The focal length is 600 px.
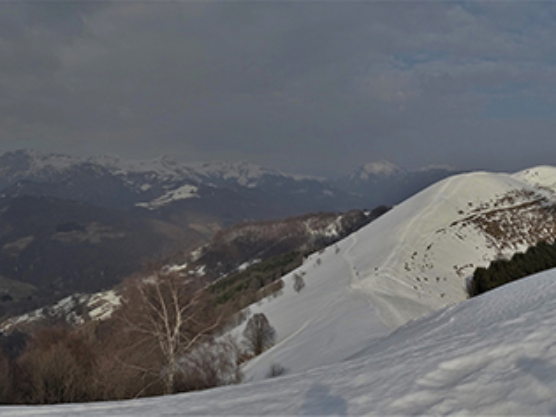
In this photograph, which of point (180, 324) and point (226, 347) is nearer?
point (180, 324)

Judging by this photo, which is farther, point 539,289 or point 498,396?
point 539,289

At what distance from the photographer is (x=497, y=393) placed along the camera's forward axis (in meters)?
8.53

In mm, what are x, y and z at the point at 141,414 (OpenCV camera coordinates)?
(-2440, 3707, 10908)

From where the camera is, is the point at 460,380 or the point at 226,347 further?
the point at 226,347

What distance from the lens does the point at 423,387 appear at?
941cm

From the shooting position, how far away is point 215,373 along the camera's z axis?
109ft

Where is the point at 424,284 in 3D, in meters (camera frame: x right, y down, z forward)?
(18.44, 9.43, 74.58)

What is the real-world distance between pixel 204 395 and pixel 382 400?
4.70 meters

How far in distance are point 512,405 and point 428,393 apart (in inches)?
55.7

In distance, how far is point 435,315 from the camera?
75.1 feet

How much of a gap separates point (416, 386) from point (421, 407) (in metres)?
0.84

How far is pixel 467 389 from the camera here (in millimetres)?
8886

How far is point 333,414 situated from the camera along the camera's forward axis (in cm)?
921

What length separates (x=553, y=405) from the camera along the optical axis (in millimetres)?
7859

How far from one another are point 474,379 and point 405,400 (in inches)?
45.7

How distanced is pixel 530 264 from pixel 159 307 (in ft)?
161

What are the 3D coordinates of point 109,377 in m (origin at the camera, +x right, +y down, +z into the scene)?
(-9.39, 9.49, 34.09)

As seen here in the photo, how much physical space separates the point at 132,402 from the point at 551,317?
8651mm

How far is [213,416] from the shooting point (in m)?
10.1

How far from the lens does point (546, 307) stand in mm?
12882

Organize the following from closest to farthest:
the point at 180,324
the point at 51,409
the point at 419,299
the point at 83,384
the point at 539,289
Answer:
the point at 51,409 < the point at 539,289 < the point at 180,324 < the point at 83,384 < the point at 419,299

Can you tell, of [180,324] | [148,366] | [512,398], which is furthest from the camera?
[148,366]
